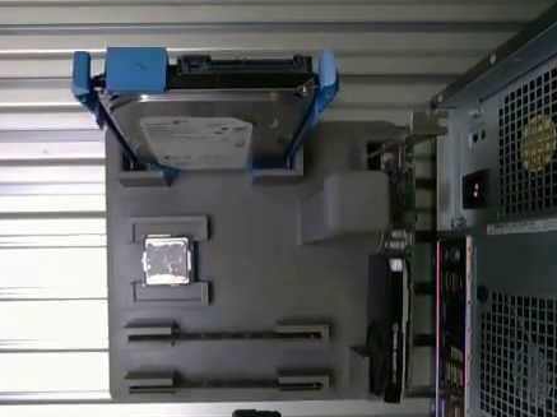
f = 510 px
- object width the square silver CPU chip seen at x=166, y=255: 3.3 cm
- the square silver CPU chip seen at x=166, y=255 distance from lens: 35.6 cm
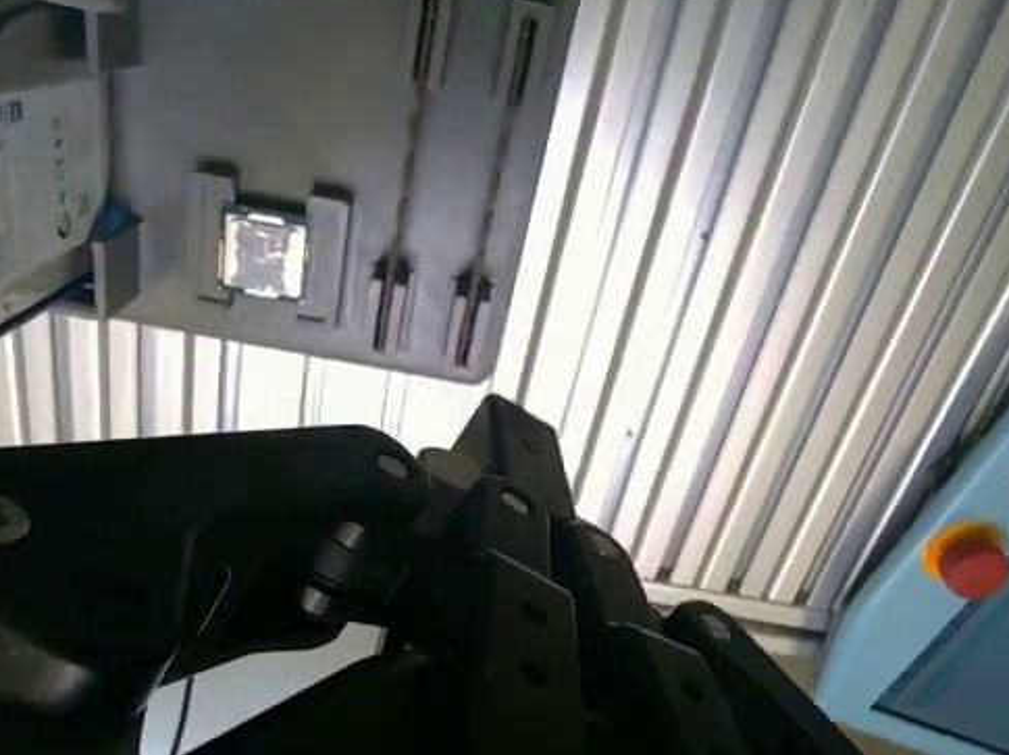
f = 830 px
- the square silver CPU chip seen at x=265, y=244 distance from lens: 33.8 cm
